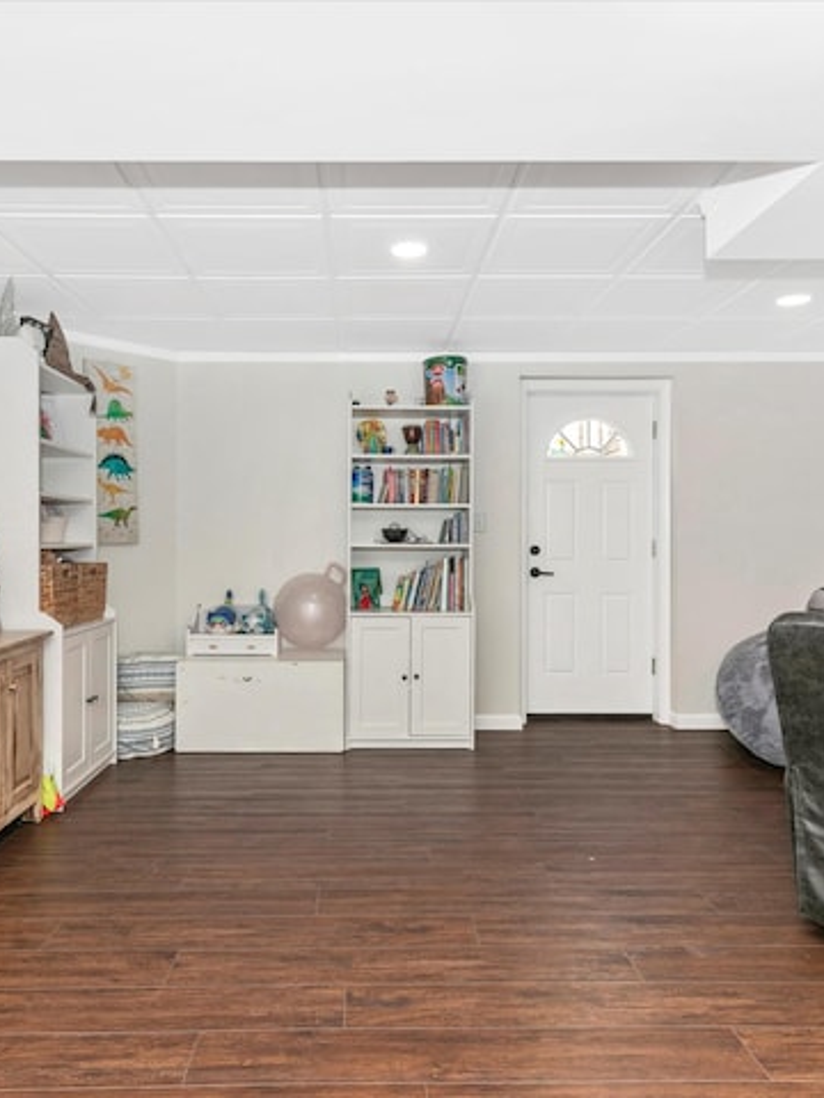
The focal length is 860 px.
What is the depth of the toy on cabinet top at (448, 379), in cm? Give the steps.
Edge pixels: (445, 354), (445, 405)
Real size ≈ 29.0 cm
Size in pixels = 405 - 354 = 51 px
Distance from the camera = focal length × real size / size in pixels = 860 × 29.0 / 51 = 489.0 cm
